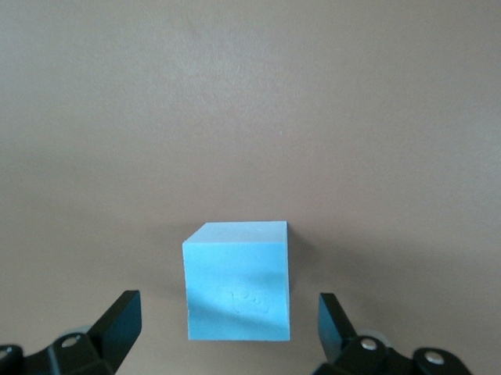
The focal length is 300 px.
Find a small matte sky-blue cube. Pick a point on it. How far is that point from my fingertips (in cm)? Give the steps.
Where the fingertips would meet: at (232, 298), depth: about 16.4 cm
Small matte sky-blue cube: at (236, 261), depth: about 16.7 cm
Ahead = object depth - fingertip depth = 16.7 - 16.4 = 0.3 cm
Right of the fingertips: about 0.2 cm
Down from the fingertips: about -2.0 cm
Distance = sqrt(ahead^2 + right^2 + down^2) = sqrt(0.3^2 + 0.2^2 + (-2.0)^2) = 2.0 cm
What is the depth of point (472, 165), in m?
0.210
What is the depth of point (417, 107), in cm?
20.9
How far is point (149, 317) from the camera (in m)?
0.243
